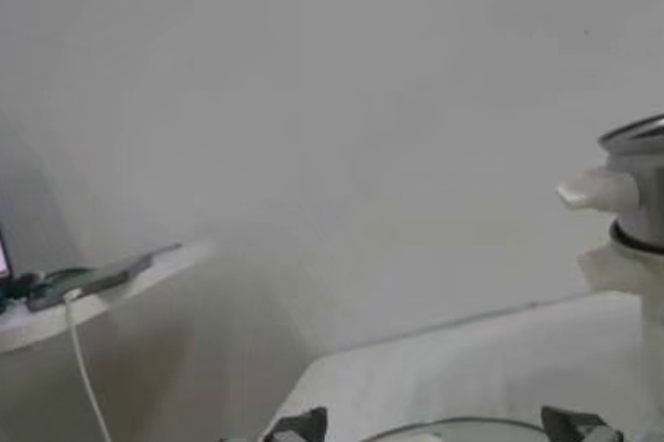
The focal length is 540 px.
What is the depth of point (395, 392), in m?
0.601
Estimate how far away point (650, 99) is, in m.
0.650
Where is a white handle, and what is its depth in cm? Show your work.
Position in the image: (603, 190)
Opposite edges: (557, 190), (637, 190)
Size in the image = 637 - 557 = 80 px
Actual size ~ 5.7 cm
Distance = focal length * actual size / size in the image = 540 * 5.7 / 80 = 38.5 cm
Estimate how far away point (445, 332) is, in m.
0.741
